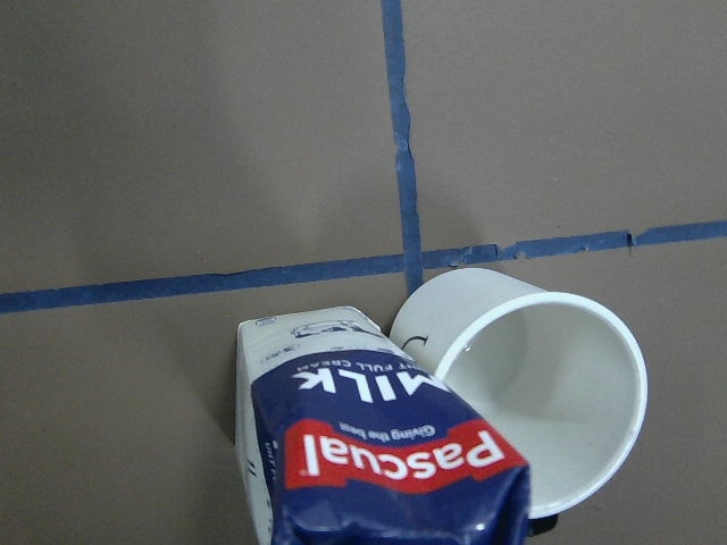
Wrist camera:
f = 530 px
**Question:** For the spot at pixel (670, 136) and the spot at pixel (76, 36), how much farther from the camera is the first?
**Answer:** Approximately 5.4 centimeters.

**Question:** How far does the spot at pixel (534, 358) lie from the point of view of this shot?
**Answer:** Approximately 27.7 centimeters.

**Question:** i need the depth for the spot at pixel (156, 179)
**Answer:** Approximately 25.9 centimeters.

**Question:** Let me know the depth of the spot at pixel (675, 103).
**Answer:** Approximately 29.5 centimeters.

